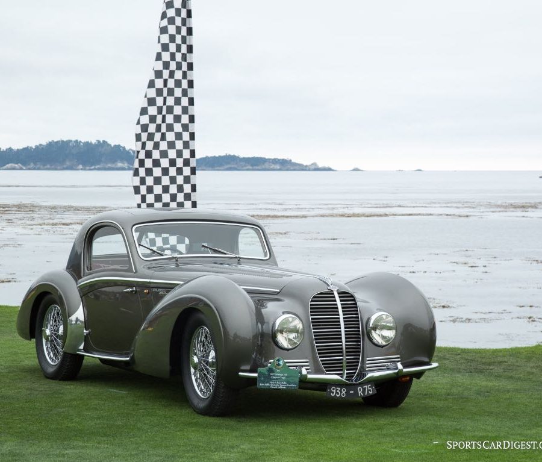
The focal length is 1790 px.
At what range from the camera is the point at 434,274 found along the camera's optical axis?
43281mm

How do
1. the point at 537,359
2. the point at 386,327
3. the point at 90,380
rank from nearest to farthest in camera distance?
the point at 386,327, the point at 90,380, the point at 537,359

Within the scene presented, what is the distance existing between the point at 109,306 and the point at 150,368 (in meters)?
1.64

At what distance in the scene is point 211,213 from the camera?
17531mm

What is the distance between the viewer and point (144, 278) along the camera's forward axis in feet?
52.1

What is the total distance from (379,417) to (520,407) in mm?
1477

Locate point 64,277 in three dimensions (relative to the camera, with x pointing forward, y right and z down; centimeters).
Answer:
(1795, -207, 47)

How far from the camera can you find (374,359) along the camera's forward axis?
46.9ft

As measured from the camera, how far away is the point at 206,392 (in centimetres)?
1416

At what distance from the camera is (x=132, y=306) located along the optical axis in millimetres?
16047

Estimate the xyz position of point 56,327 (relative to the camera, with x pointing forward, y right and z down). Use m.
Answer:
(18.05, -2.16, 0.97)

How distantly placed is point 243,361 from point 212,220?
410 centimetres

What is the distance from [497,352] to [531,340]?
4328 millimetres

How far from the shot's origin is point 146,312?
619 inches

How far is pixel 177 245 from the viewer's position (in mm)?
16953

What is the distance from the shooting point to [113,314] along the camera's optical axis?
1655 centimetres

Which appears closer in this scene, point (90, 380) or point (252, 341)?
point (252, 341)

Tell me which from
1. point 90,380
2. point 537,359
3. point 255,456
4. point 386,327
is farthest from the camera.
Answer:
point 537,359

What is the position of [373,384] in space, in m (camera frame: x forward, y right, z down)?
(14.11, 0.81, 1.21)

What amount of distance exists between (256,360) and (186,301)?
3.23 ft

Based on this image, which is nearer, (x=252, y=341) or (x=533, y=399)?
(x=252, y=341)

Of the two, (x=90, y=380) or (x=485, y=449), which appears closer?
(x=485, y=449)

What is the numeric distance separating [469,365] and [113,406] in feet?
20.0
